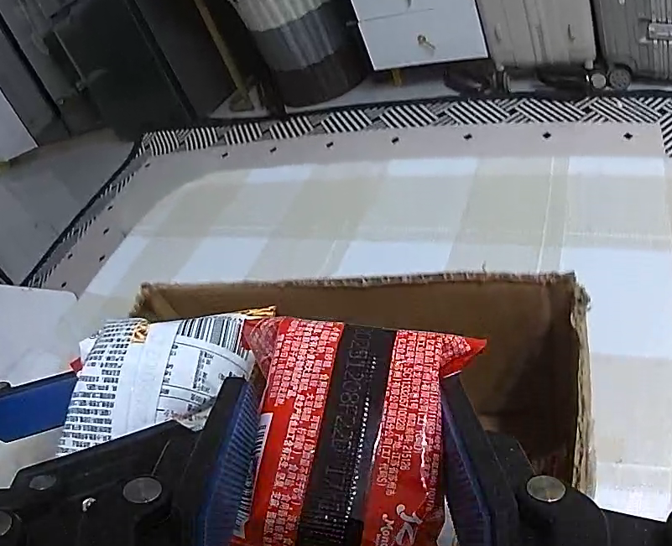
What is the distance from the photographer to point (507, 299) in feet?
0.581

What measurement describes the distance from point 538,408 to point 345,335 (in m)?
0.131

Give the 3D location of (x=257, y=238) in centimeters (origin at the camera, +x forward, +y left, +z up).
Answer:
(42.2, 6.4, 2.8)

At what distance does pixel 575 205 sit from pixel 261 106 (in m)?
1.644

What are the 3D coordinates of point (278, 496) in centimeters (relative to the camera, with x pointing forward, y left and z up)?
(10.0, 1.2, -4.6)

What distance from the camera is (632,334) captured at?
24.1 centimetres

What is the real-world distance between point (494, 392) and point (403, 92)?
56.51 inches

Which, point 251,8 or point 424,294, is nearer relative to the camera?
point 424,294

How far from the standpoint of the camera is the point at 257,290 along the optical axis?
0.718ft

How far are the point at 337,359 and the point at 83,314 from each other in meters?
0.397

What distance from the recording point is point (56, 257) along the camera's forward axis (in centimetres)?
163.8

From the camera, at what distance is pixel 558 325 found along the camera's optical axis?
173 mm

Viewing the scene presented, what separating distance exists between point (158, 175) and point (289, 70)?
60.4 cm

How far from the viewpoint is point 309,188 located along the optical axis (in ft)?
1.469

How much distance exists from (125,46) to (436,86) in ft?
3.818

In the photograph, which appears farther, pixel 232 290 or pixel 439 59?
pixel 439 59

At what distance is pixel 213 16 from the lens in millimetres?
1616

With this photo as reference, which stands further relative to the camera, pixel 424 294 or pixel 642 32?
pixel 642 32

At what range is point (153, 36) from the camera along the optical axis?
5.352 feet

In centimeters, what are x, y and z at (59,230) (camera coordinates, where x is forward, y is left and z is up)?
(179.0, 107.4, 16.3)

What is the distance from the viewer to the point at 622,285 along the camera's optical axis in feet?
0.868

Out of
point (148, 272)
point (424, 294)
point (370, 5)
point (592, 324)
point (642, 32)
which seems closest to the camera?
point (424, 294)

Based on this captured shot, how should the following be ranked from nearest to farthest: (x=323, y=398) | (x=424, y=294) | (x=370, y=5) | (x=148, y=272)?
(x=323, y=398) < (x=424, y=294) < (x=148, y=272) < (x=370, y=5)
